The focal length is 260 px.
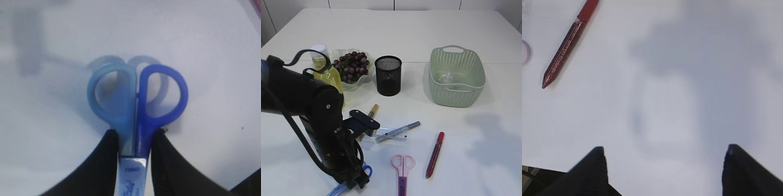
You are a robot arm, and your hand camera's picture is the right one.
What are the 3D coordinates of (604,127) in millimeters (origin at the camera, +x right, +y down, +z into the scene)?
(-61, 38, 343)

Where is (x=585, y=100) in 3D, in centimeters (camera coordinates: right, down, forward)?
(-8.6, 0.3, 34.5)

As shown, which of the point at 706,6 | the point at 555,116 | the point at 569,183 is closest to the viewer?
the point at 569,183

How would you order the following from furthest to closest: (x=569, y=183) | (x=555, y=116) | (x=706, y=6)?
(x=555, y=116) > (x=706, y=6) > (x=569, y=183)

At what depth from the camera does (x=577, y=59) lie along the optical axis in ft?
1.129

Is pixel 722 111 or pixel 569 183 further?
pixel 722 111

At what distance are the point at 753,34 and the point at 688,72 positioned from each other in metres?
0.090

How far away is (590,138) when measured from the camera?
34.6 centimetres

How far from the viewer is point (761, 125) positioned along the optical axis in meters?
0.318

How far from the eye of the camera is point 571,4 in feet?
1.122

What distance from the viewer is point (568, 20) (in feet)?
1.127

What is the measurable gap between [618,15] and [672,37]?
0.072m

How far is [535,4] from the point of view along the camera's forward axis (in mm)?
348

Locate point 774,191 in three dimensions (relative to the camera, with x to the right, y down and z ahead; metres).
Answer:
(0.037, 0.028, 0.079)

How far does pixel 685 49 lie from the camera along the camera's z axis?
0.326m

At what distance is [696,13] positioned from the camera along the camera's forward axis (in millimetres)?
323

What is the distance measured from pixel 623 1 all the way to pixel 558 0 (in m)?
0.082

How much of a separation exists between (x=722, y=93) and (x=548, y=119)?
0.736 feet

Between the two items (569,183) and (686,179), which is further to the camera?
(686,179)

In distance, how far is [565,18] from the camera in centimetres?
34.4

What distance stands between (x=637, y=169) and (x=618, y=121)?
6.6 centimetres

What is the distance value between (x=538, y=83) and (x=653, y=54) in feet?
0.507

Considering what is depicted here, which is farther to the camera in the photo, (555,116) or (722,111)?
(555,116)
